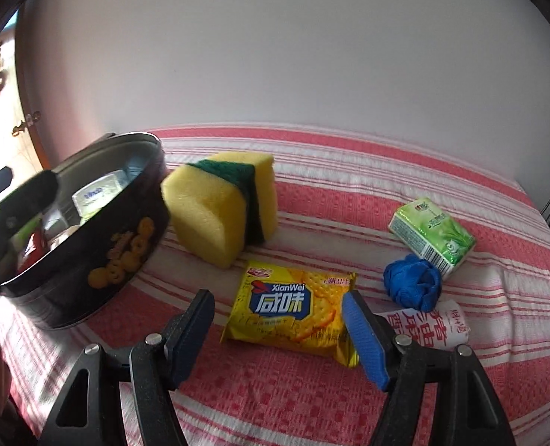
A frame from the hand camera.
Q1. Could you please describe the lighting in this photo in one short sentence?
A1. The scene is lit by soft, fairly even indoor light.

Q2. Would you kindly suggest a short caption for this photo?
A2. Gripper reaching towards assorted tabletop items

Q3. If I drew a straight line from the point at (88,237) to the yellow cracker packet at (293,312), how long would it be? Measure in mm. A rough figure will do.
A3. 130

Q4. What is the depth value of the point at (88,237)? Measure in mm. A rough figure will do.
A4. 107

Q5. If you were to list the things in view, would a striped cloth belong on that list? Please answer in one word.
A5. Yes

